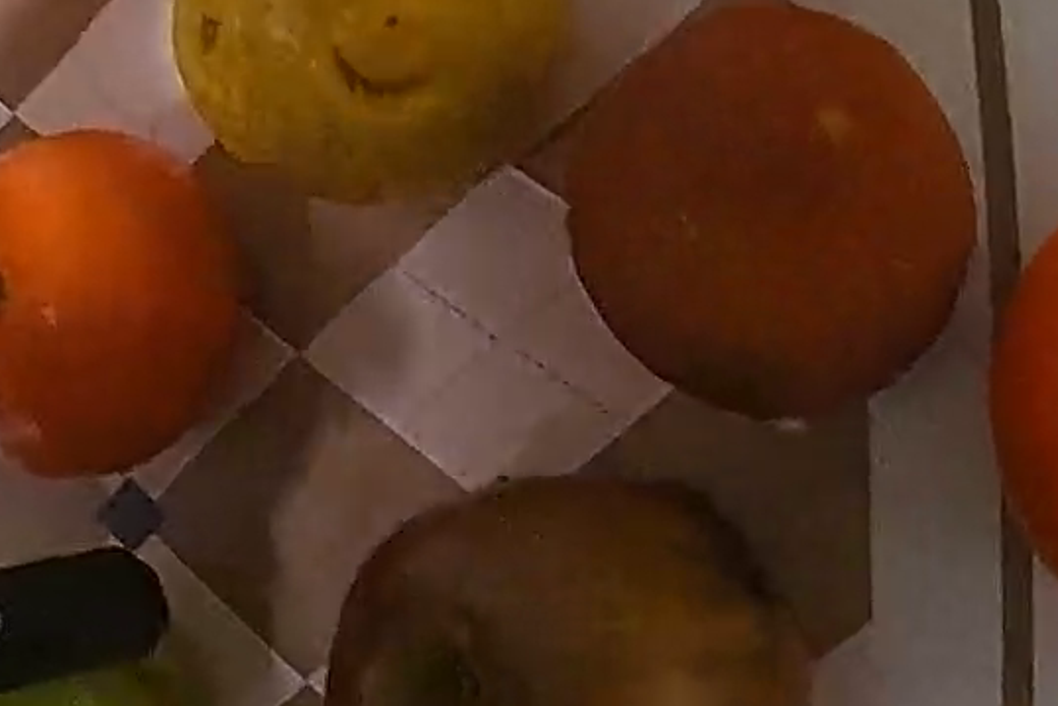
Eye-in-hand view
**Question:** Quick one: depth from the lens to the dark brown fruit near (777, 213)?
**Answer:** 13.9cm.

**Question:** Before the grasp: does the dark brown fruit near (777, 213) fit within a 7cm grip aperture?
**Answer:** Yes.

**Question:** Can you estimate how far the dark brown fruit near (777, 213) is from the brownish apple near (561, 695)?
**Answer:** 6.2cm.

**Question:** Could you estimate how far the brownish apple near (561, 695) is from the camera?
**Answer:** 14.2cm.

